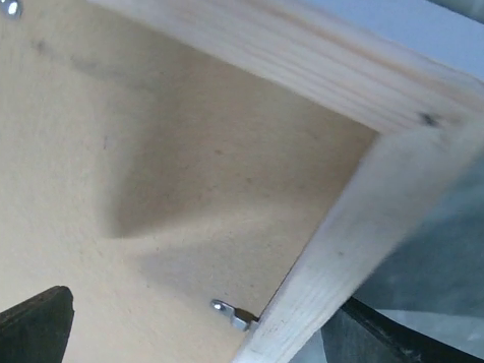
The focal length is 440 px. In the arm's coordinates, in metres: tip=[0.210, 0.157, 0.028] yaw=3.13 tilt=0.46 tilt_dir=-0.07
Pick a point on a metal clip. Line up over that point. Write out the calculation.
Metal clip: pixel (233, 314)
Going straight down, the gripper lands at: (205, 280)
Offset right in the picture ≈ 0.010 m
Offset up in the picture ≈ -0.015 m
Picture right, in the arm's axes = (cos(yaw), sin(yaw)) = (cos(3.13), sin(3.13)) = (-1.000, 0.012)
Picture up, in the arm's axes = (-sin(yaw), cos(yaw)) = (-0.012, -1.000)
Move = offset right × picture right + offset up × picture up = 0.010 × (-1.000, 0.012) + (-0.015) × (-0.012, -1.000) = (-0.010, 0.015) m
Target = tip + move = (0.210, 0.157) + (-0.010, 0.015) = (0.200, 0.172) m
Length of the move = √((-0.010)² + 0.015²) = 0.018 m
Lined up before the move (within 0.02 m)? 0.018 < 0.02, so yes
